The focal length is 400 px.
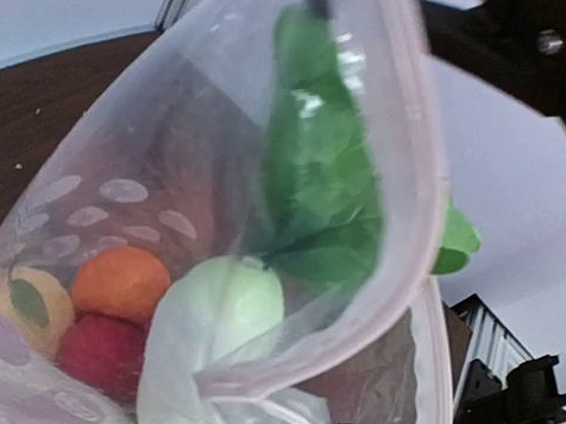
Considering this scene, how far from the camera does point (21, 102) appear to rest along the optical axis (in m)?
0.391

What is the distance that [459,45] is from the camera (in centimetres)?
9.0

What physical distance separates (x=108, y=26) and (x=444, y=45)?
61.2 centimetres

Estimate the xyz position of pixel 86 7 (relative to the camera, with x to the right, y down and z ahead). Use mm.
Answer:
(-290, -294, 483)

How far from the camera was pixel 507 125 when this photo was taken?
1.487 feet

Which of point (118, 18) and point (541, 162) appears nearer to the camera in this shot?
point (541, 162)

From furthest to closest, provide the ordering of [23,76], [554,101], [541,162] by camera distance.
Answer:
[541,162] > [23,76] > [554,101]

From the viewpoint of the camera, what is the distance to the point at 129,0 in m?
0.540

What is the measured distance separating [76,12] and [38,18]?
2.46 inches

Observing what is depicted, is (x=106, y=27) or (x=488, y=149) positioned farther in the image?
(x=106, y=27)

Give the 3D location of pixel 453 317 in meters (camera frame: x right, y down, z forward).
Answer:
(0.252, 0.157, 0.540)

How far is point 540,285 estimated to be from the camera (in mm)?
525

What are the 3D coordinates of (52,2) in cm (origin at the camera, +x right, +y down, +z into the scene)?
(-31.3, -27.8, 42.8)

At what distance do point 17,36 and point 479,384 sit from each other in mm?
786

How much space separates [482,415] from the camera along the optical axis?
0.388 metres

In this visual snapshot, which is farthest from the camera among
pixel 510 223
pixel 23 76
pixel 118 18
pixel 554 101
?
pixel 118 18

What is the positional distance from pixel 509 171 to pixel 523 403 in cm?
30.4

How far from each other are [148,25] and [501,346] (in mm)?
799

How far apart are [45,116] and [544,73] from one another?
0.470m

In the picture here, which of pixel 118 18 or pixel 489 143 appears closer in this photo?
pixel 489 143

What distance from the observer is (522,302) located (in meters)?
0.556

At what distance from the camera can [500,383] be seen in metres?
0.490

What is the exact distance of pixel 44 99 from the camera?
1.349 ft
